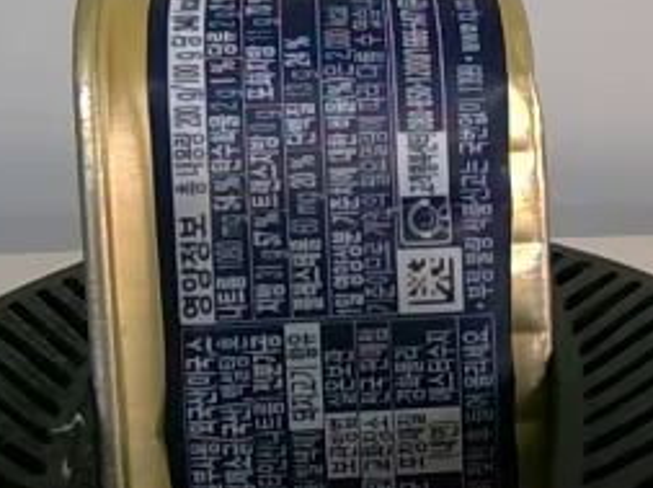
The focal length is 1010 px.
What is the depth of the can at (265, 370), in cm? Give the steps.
True size: about 4.7 cm
Edges: (96, 381), (549, 352)
Apparent size = sqrt((549 - 96)^2 + (381 - 352)^2) = 454 px
Distance = focal length * true size / apparent size = 1010 * 4.7 / 454 = 10.5 cm
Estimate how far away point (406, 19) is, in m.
0.10
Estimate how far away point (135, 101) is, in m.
0.10
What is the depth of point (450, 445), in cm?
10.5
